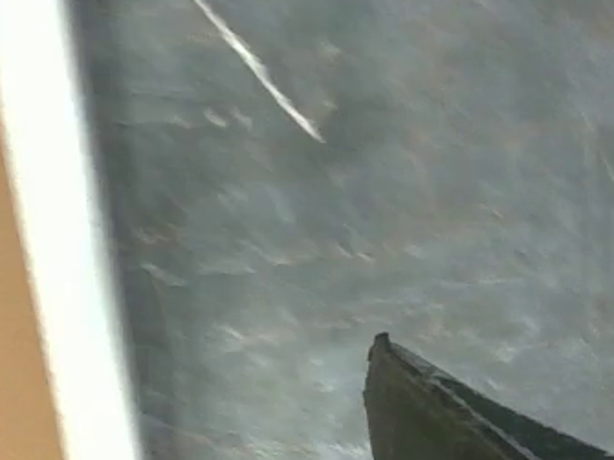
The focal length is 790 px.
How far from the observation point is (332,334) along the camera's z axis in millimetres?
233

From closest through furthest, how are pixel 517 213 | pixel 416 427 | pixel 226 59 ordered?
pixel 416 427 < pixel 226 59 < pixel 517 213

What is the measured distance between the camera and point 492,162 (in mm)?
231

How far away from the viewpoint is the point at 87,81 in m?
0.207

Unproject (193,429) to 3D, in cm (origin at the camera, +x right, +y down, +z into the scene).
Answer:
(-3.4, 5.9, 23.1)

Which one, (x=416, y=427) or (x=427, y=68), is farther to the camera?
(x=427, y=68)

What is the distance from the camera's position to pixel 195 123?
0.703ft

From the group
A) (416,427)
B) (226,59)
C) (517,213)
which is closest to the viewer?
(416,427)

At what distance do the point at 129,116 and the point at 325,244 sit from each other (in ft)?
0.214

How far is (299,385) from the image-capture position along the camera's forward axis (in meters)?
0.234

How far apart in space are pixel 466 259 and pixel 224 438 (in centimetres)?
8.7

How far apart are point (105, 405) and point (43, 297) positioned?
0.113 ft

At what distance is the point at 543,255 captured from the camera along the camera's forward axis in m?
0.239

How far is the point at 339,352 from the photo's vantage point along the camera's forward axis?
0.770 ft

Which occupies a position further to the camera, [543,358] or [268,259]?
[543,358]

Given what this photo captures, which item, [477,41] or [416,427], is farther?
[477,41]

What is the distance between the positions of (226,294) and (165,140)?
0.047 metres

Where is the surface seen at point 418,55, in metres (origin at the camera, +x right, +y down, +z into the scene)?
(0.028, -0.046, 0.222)

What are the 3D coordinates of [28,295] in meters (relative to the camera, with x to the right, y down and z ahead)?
(-0.075, 0.018, 0.204)

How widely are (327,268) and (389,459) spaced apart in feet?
0.316

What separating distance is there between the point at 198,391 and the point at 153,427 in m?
0.018

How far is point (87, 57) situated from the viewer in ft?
0.676

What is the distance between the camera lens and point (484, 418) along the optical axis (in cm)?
10.8
